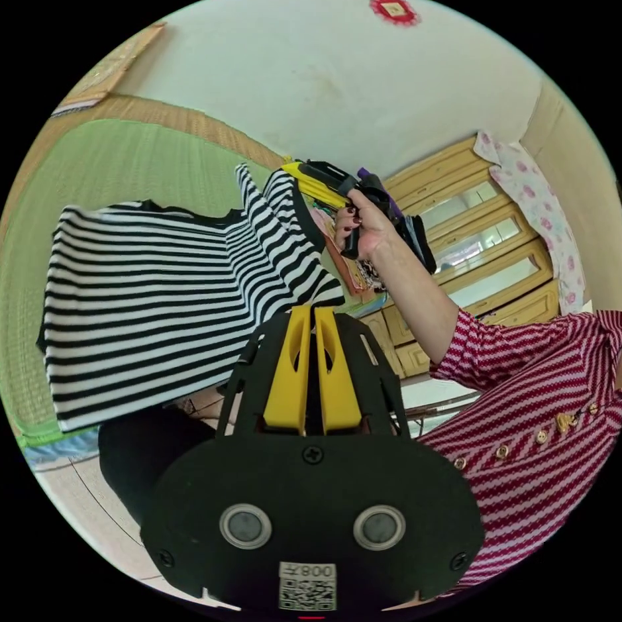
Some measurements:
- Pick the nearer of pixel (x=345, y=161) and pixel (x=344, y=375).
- pixel (x=344, y=375)
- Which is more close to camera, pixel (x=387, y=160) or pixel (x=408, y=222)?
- pixel (x=408, y=222)
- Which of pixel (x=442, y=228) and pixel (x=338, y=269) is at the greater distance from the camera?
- pixel (x=442, y=228)
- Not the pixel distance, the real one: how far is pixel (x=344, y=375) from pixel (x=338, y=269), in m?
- 0.85 meters
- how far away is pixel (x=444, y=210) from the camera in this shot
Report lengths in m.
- 1.36 meters
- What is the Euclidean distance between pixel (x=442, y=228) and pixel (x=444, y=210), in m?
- 0.19 meters
